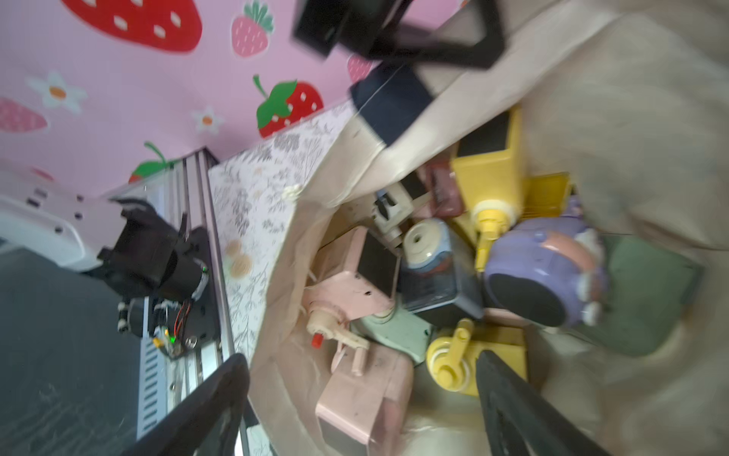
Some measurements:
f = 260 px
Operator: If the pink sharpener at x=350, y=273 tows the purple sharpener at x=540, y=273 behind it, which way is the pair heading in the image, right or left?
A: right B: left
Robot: B
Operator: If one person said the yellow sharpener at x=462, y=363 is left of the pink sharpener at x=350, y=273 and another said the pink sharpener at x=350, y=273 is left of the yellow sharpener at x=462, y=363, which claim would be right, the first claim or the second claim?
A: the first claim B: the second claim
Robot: B
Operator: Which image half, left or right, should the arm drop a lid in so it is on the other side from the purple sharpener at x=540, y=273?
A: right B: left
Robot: B
